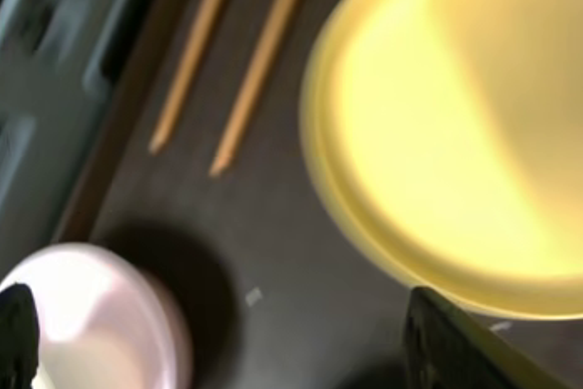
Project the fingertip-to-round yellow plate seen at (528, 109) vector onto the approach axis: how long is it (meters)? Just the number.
0.159

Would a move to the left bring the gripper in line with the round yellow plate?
No

